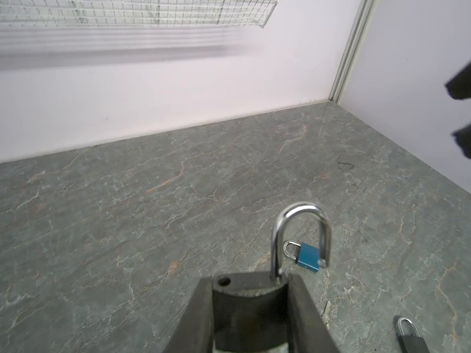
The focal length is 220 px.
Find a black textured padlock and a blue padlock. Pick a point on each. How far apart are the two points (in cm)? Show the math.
Black textured padlock: pixel (414, 349), depth ≈ 28.7 cm
Blue padlock: pixel (307, 259), depth ≈ 35.9 cm
Gap across the image ≈ 14.7 cm
Depth gap = 35.9 - 28.7 = 7.2 cm
Straight-line distance = √(gap across the image² + depth gap²) = √(14.7² + 7.2²) = 16.4 cm
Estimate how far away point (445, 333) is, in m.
0.31
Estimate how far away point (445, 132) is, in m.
0.59
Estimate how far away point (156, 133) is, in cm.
59.5
